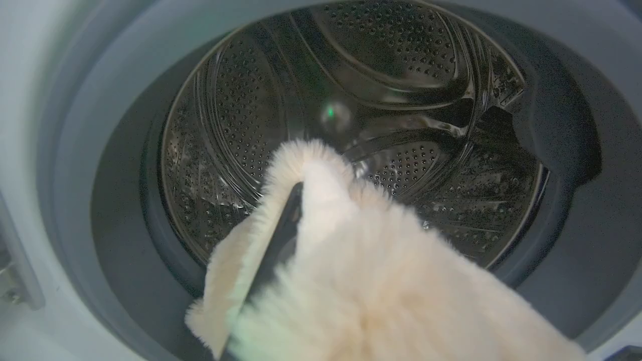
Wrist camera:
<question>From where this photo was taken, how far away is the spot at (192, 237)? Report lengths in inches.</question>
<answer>8.1 in</answer>
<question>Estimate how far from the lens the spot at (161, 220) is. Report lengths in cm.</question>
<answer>17.1 cm</answer>
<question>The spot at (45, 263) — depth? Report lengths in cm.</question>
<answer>12.7 cm</answer>
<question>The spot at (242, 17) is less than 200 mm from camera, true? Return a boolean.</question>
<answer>true</answer>
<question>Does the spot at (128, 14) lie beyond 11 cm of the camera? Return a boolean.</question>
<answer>false</answer>
